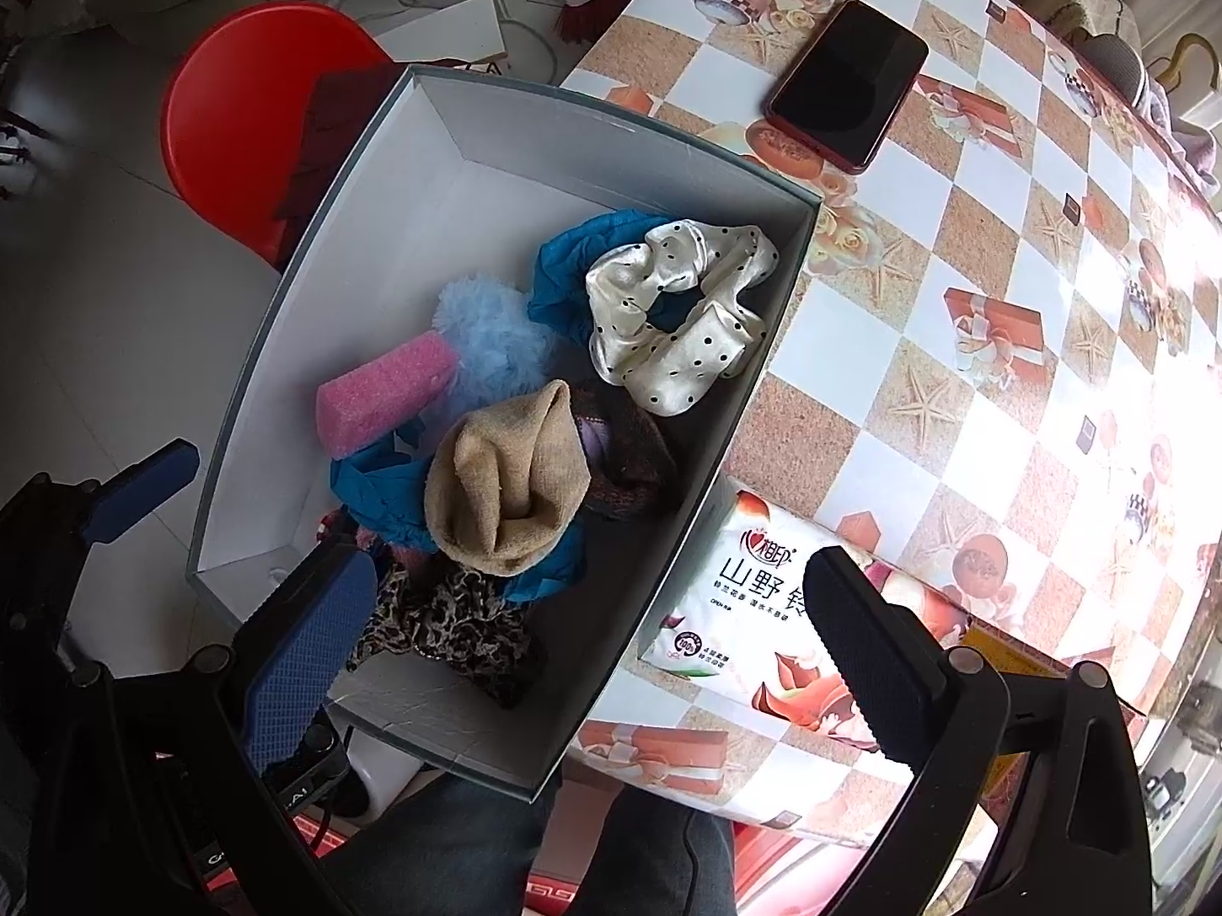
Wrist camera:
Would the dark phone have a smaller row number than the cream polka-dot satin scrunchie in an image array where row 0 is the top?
yes
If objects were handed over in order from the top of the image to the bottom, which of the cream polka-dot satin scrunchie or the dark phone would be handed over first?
the dark phone
